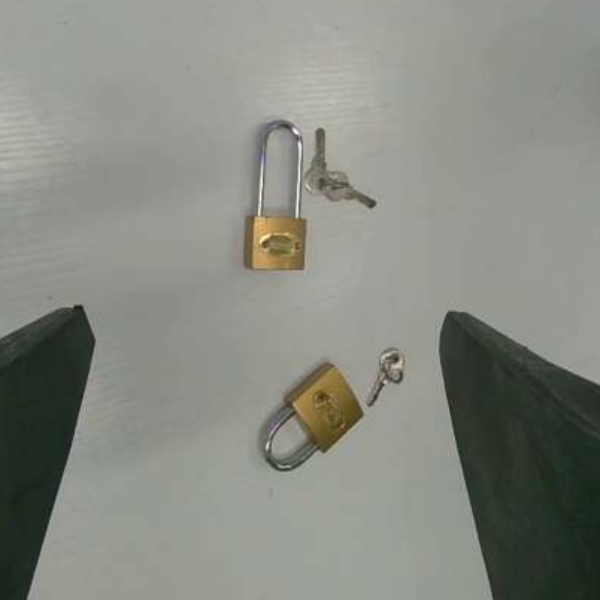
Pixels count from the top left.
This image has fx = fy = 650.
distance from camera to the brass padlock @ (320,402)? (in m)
0.336
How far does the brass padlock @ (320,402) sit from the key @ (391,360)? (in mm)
56
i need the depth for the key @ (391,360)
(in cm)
36.8
